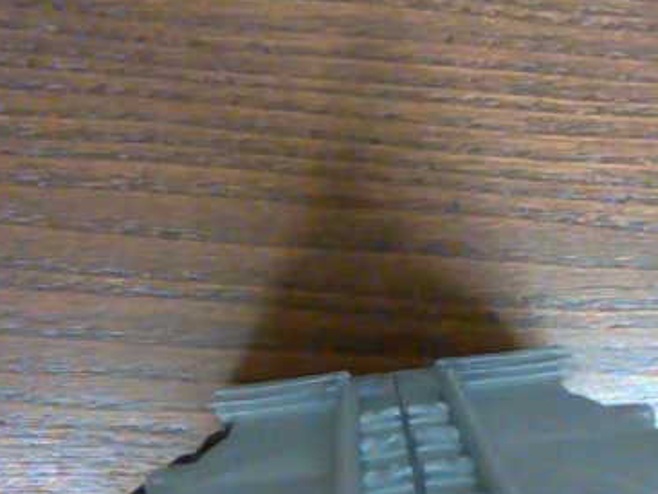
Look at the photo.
Operator: Let me know the depth of the spot at (x=529, y=316). Answer in inches. Tell me briefly.
Robot: The spot at (x=529, y=316) sits about 4.0 in away.
Operator: Camera-to-spot at (x=237, y=65) range in inches? Tell me briefly.
Robot: Somewhere near 3.9 in.
Operator: Work out how far the spot at (x=471, y=251) is from the camera's viewpoint. Answer in inches. Tell me briefly.
Robot: I'd estimate 4.0 in.
Operator: Next, the distance between the spot at (x=529, y=316) and the spot at (x=237, y=65). Answer in inches. Tell me briefly.
Robot: They're about 2.6 in apart.
Operator: Camera distance of the spot at (x=215, y=13) in inches? Tell me briefly.
Robot: I'd estimate 3.9 in.
Operator: distance from camera to the spot at (x=480, y=193) in inches? Tell me briefly.
Robot: That's 3.9 in.
Operator: Please tell me the depth of the spot at (x=456, y=352) as seen from the camera. Answer in inches. Tell me briefly.
Robot: 4.0 in, roughly.
